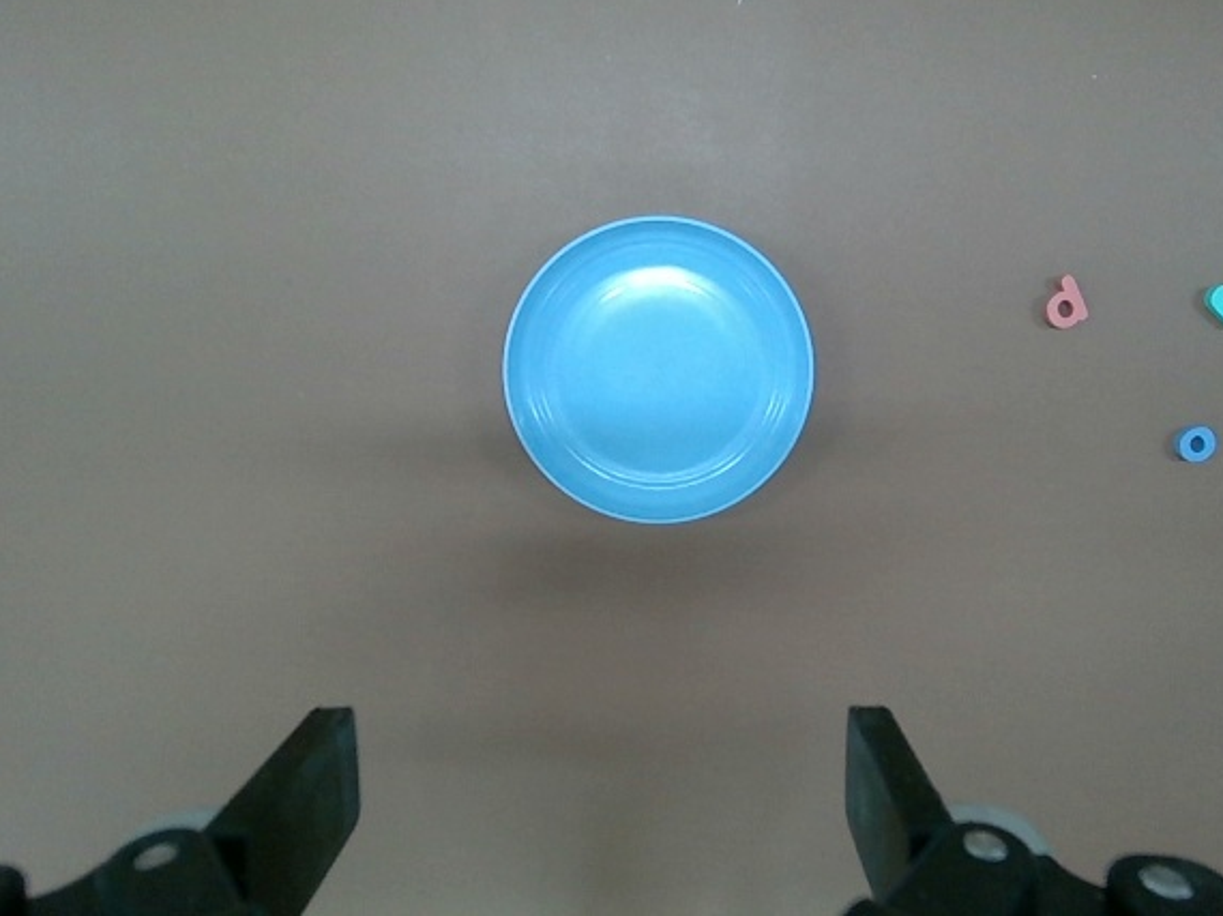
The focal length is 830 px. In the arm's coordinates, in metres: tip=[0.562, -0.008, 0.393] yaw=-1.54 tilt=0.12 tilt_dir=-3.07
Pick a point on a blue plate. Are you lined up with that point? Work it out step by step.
Blue plate: at (659, 374)
Where the gripper would land: (638, 383)
Gap right in the picture ≈ 0.014 m
Gap up in the picture ≈ 0.007 m
Picture right, in the arm's axes = (cos(yaw), sin(yaw)) = (cos(-1.54), sin(-1.54)) = (0.031, -1.000)
Picture up, in the arm's axes = (-sin(yaw), cos(yaw)) = (1.000, 0.031)
Move = gap right * picture right + gap up * picture up = 0.014 * (0.031, -1.000) + 0.007 * (1.000, 0.031) = (0.007, -0.014) m
New position = tip + move = (0.562, -0.008) + (0.007, -0.014) = (0.569, -0.022) m
Length of the move = sqrt(0.007^2 + (-0.014)^2) = 0.016 m
Lined up (within 0.02 m)? 0.016 < 0.02, so yes
